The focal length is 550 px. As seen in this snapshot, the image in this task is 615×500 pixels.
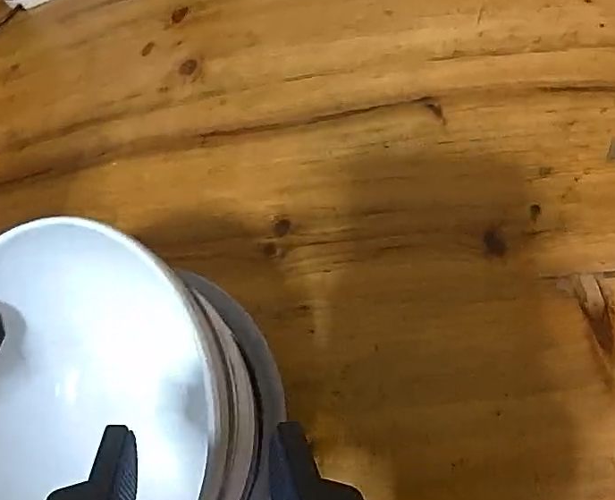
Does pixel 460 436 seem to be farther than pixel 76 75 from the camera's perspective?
No

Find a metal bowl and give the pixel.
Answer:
[252, 407]

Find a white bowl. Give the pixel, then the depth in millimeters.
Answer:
(91, 371), 159 millimeters

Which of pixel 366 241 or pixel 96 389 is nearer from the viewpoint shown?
pixel 96 389

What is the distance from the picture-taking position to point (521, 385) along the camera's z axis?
0.592 feet

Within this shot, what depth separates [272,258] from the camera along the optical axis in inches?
9.16

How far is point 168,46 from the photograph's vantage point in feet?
1.10

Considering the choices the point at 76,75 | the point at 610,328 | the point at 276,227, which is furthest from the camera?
the point at 76,75

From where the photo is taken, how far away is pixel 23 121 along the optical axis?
34.7 centimetres

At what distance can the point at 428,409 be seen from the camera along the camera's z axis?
185mm

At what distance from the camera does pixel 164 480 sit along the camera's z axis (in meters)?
0.14

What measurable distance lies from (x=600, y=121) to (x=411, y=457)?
170 millimetres

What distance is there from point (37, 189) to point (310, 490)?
0.911 feet

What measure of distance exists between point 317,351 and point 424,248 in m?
0.06

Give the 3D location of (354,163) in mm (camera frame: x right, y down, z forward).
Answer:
(22, -39, 247)

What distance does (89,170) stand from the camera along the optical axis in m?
0.30

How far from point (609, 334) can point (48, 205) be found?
0.950ft

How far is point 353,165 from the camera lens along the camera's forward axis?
0.808ft

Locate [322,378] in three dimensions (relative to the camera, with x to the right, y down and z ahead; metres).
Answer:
(0.006, 0.047, 0.201)
